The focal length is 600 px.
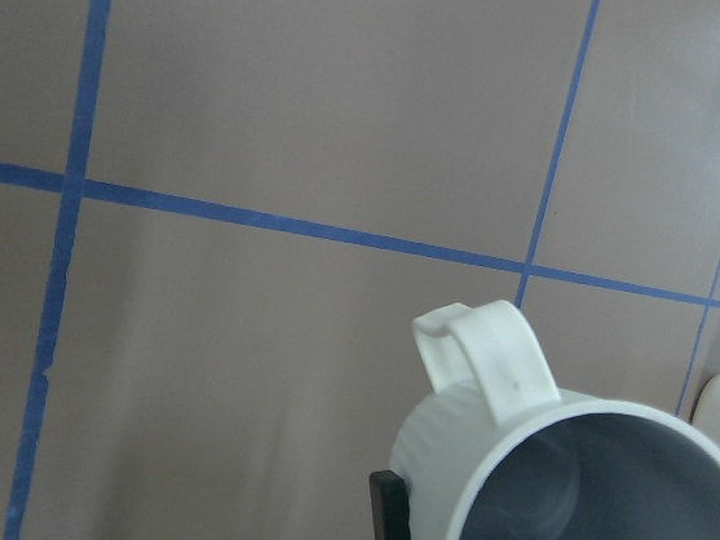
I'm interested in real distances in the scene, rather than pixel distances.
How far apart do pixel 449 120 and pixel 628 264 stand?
1.049ft

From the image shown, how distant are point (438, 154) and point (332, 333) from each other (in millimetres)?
159

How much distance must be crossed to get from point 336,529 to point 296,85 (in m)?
0.338

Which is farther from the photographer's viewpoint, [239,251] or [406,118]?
[406,118]

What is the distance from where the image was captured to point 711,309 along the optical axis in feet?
2.668

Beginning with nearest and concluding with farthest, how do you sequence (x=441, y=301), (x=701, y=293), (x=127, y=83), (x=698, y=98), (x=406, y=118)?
1. (x=127, y=83)
2. (x=406, y=118)
3. (x=441, y=301)
4. (x=698, y=98)
5. (x=701, y=293)

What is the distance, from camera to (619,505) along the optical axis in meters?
0.205

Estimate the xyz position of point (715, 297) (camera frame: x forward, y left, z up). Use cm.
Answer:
(81.3, -47.8, -3.7)

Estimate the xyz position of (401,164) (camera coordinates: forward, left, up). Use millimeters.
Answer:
(442, -30, 77)

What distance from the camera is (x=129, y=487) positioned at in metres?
0.365

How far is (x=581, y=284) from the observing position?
0.614 meters

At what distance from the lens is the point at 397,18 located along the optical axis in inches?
16.26

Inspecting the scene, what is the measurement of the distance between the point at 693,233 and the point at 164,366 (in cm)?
65.1

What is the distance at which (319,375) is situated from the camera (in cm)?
43.6

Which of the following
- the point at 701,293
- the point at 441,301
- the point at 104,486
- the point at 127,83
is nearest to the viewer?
the point at 127,83

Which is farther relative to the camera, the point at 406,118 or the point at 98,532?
the point at 406,118

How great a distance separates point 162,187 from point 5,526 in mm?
206

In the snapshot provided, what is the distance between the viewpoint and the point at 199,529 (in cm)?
40.1

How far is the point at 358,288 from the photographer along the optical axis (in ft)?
1.447

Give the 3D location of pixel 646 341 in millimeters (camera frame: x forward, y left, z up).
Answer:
(722, -343, -86)

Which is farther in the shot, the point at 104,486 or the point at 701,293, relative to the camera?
the point at 701,293

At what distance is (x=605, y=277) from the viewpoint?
637 millimetres

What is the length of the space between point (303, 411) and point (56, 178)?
0.226 metres
